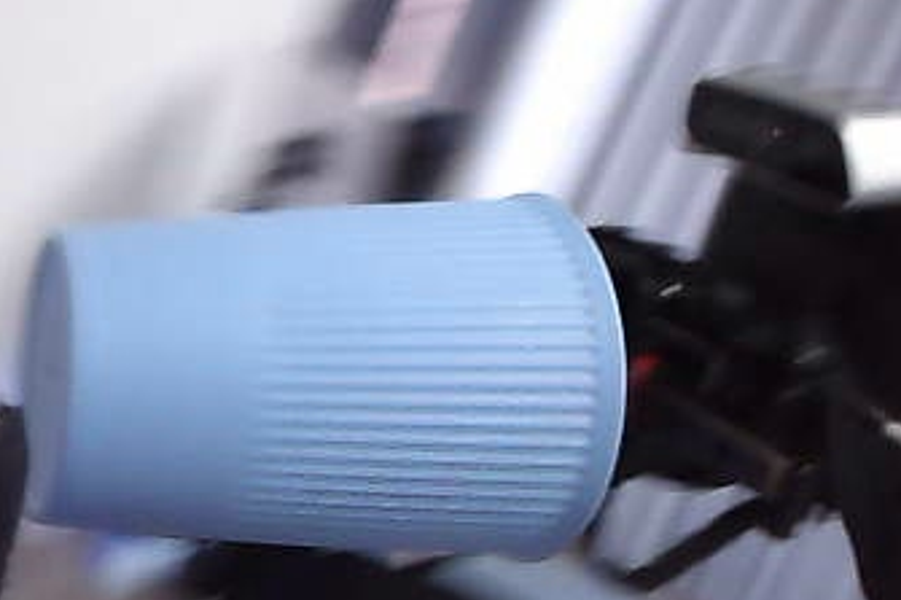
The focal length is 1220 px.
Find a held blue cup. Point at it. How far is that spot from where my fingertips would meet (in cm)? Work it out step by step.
Where the fingertips would meet: at (430, 439), depth ≈ 13.3 cm
Held blue cup: at (326, 372), depth ≈ 23.9 cm
Ahead = object depth - fingertip depth = 23.9 - 13.3 = 10.6 cm
Right of the fingertips ≈ -2.0 cm
Down from the fingertips ≈ 0.9 cm
Total distance = √(ahead² + right² + down²) = √(10.6² + (-2.0)² + 0.9²) = 10.8 cm
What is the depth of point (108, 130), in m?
1.287
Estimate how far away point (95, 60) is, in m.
1.219
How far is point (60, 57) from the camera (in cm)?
117.3
